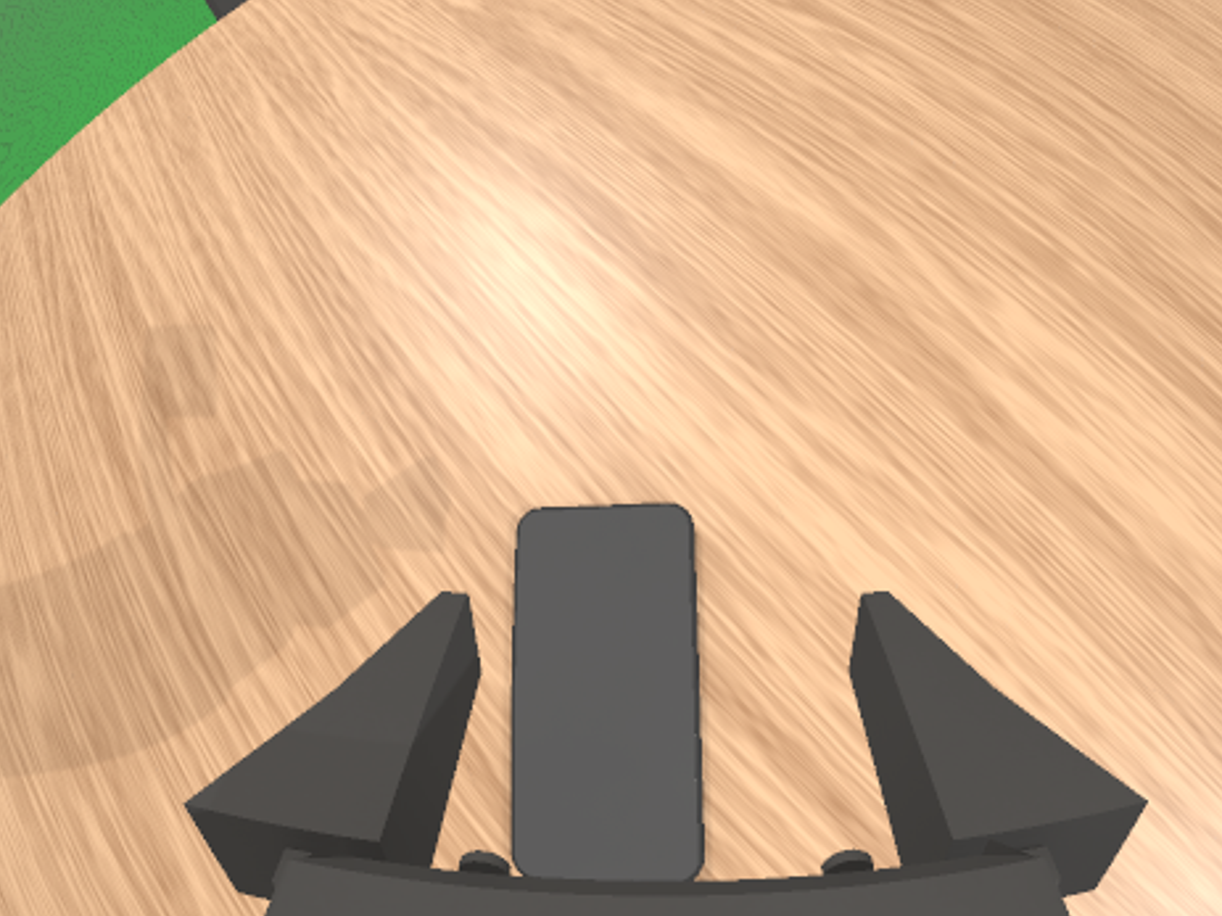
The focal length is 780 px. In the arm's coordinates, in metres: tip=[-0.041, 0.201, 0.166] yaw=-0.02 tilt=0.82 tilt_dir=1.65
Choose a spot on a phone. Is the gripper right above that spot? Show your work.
Phone: at (605, 695)
Where the gripper would land, going straight down: (716, 696)
Offset right in the picture ≈ -0.041 m
Offset up in the picture ≈ 0.000 m
Picture right, in the arm's axes = (cos(yaw), sin(yaw)) = (cos(-0.02), sin(-0.02)) = (1.000, -0.020)
Picture up, in the arm's axes = (-sin(yaw), cos(yaw)) = (0.020, 1.000)
Move = offset right × picture right + offset up × picture up = -0.041 × (1.000, -0.020) + 0.000 × (0.020, 1.000) = (-0.041, 0.001) m
Goal = tip + move = (-0.041, 0.201) + (-0.041, 0.001) = (-0.082, 0.202) m
Length of the move = √((-0.041)² + 0.001²) = 0.041 m
Lined up (within 0.02 m)? 0.041 ≥ 0.02, so no
